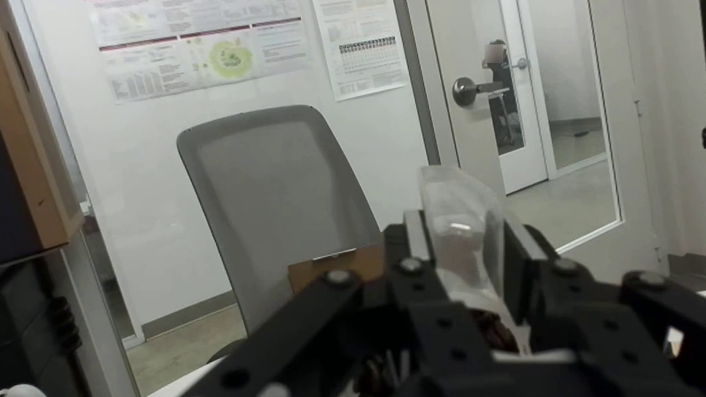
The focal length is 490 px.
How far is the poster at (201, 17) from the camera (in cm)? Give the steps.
True size: about 81.6 cm
Endpoints: (96, 38), (297, 0)
Size in the image = sqrt((297 - 96)^2 + (38 - 0)^2) = 205 px
Distance = focal length * true size / size in the image = 490 * 81.6 / 205 = 195.0 cm
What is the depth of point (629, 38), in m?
1.892
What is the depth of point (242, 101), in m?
2.085
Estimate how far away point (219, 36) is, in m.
2.026
